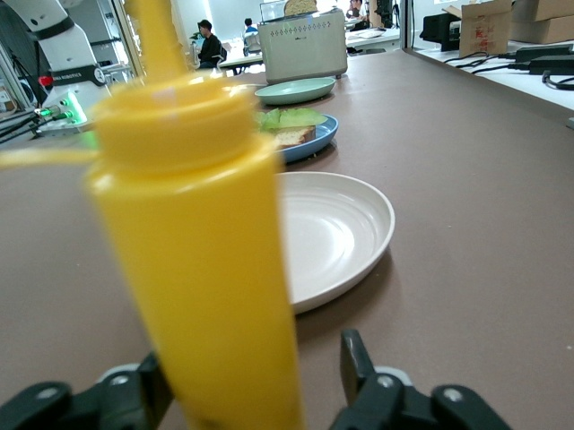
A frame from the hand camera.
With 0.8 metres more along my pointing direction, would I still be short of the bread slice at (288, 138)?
no
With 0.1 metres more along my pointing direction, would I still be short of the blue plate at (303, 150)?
yes
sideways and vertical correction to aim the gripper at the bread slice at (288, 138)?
0.013 metres to the right / 0.130 metres up
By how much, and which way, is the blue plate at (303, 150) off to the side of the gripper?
0.032 metres to the right
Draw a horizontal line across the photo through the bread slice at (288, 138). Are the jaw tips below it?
yes
